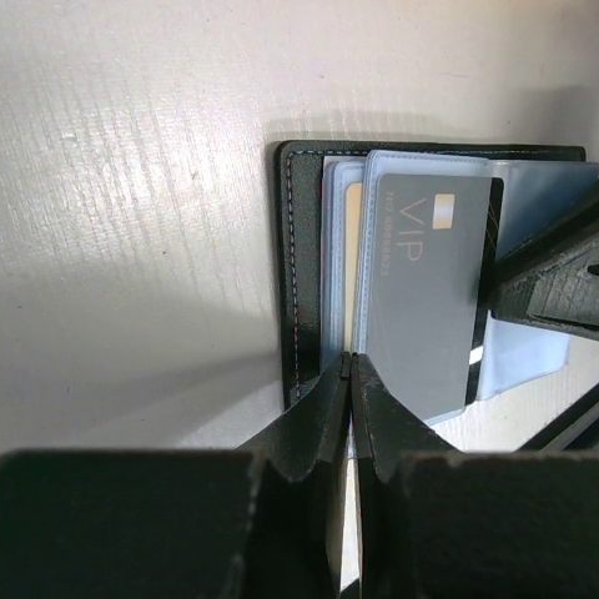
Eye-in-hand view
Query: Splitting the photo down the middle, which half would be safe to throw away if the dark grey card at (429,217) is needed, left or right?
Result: left
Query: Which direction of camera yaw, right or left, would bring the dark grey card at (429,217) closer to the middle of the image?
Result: right
